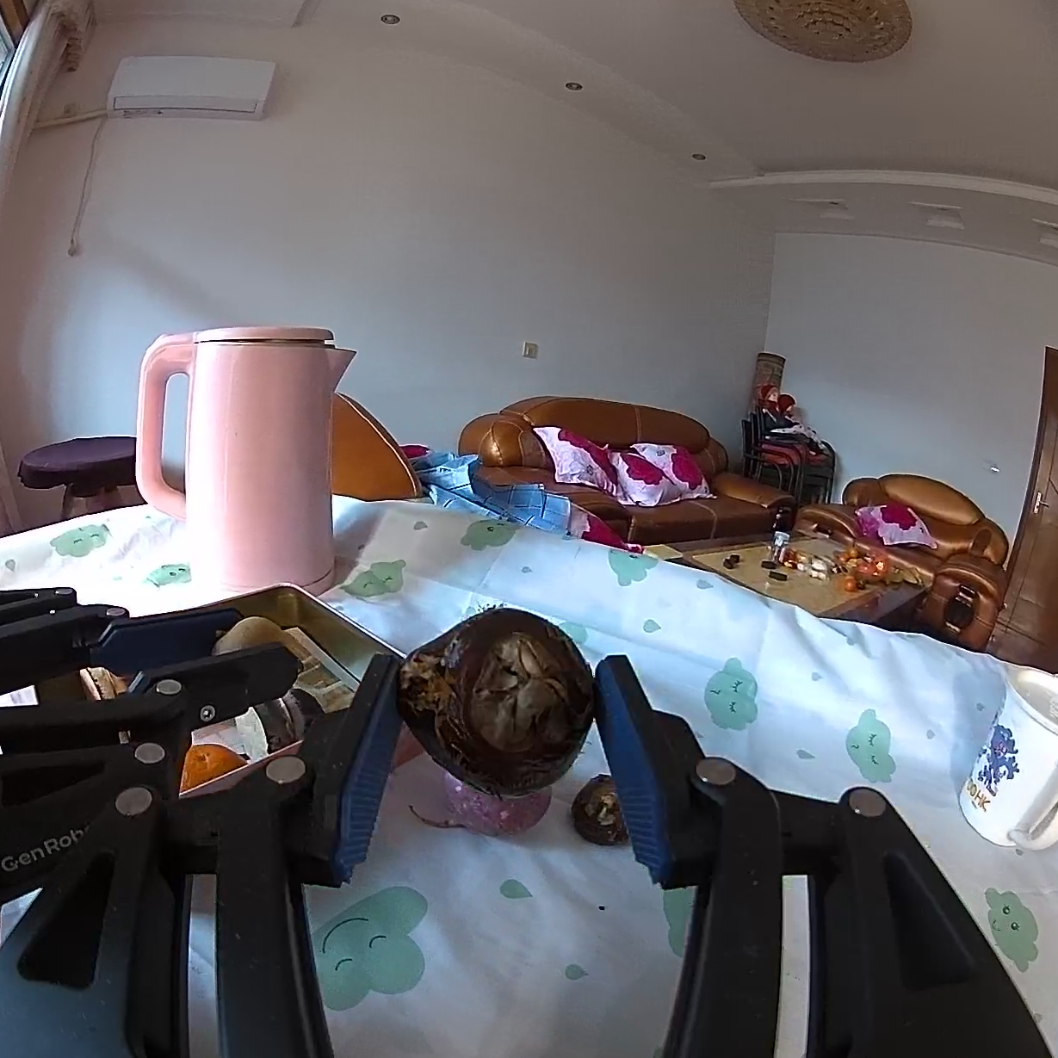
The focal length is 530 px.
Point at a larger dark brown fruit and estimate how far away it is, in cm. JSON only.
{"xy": [497, 698], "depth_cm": 10.5}
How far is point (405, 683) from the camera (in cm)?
10.9
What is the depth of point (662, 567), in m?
0.434
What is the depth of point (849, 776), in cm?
26.6
